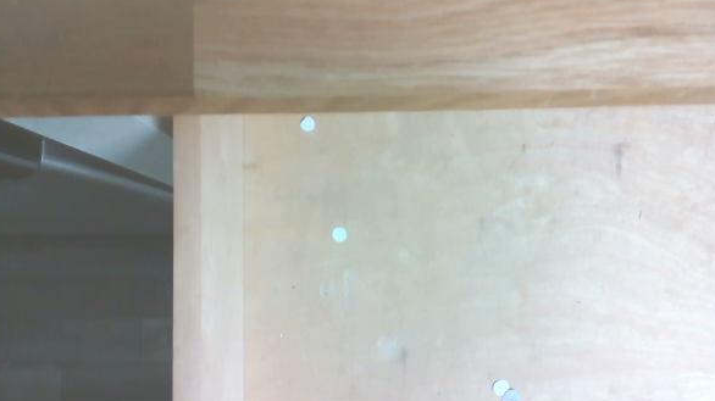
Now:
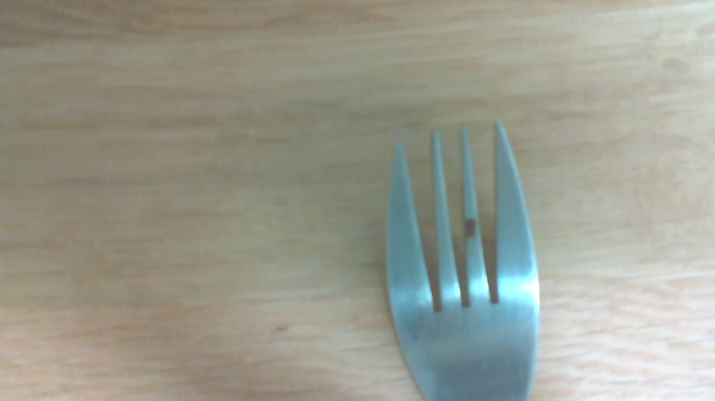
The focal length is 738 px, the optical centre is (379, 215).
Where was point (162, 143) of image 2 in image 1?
out of view
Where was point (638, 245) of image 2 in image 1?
out of view
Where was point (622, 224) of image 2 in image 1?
out of view
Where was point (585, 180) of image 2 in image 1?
out of view
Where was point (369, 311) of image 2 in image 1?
out of view
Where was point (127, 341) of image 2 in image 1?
out of view
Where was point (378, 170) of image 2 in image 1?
out of view
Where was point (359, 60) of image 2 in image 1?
out of view
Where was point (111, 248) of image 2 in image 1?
out of view
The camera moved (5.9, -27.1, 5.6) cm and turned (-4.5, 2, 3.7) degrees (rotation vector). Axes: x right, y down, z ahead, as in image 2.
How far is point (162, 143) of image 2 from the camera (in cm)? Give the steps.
In image 1: out of view, so can't triangulate
Depth by eye ≈ 14.2 cm
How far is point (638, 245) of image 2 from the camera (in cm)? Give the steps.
In image 1: out of view, so can't triangulate
Depth by eye ≈ 14.3 cm
